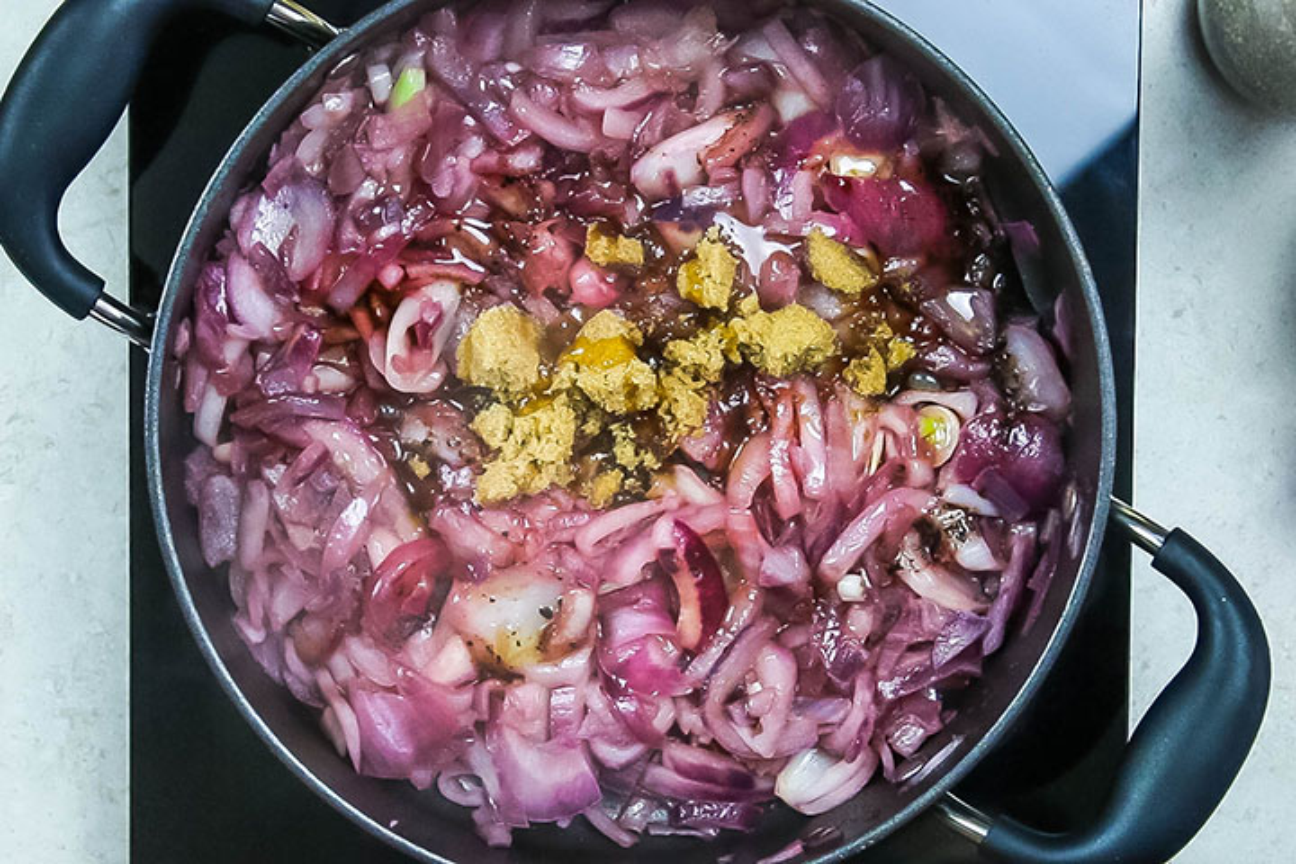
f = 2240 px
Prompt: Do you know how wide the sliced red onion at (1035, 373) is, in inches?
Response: Close to 0.6 inches.

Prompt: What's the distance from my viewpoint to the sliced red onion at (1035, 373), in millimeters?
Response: About 647 millimeters.

